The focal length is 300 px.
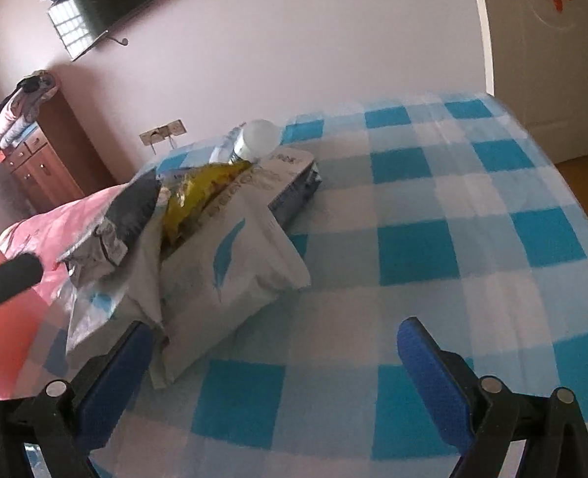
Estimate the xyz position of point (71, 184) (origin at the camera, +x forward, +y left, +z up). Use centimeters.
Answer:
(162.4, 150.5, 37.5)

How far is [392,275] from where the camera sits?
0.197 meters

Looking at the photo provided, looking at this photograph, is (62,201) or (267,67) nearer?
(267,67)

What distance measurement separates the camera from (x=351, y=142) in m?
0.330

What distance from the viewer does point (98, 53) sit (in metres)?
1.217

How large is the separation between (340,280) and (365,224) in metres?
0.054

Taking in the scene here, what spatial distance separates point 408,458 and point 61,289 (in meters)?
0.419

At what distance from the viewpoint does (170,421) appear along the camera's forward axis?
164 mm

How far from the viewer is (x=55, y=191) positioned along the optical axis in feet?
5.574

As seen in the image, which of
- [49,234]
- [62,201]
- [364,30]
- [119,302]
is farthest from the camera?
[62,201]

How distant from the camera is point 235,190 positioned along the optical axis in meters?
0.236

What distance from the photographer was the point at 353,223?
242 mm

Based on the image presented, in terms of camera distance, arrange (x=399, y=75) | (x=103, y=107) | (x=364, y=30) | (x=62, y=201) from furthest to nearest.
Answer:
1. (x=62, y=201)
2. (x=103, y=107)
3. (x=399, y=75)
4. (x=364, y=30)

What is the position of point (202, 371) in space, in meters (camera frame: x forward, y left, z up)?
(0.188, 0.062, -0.091)

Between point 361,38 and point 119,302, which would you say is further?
point 361,38

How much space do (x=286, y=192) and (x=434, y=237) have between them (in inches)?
4.91

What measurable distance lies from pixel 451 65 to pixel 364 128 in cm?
113.4

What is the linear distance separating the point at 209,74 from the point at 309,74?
50.0 cm

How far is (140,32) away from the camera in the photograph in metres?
1.135

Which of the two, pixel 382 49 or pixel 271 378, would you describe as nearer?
pixel 271 378

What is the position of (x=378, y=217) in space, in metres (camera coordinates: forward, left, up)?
(0.239, -0.068, 0.018)

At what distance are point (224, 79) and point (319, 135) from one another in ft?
3.978

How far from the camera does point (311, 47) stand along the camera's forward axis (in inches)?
44.84
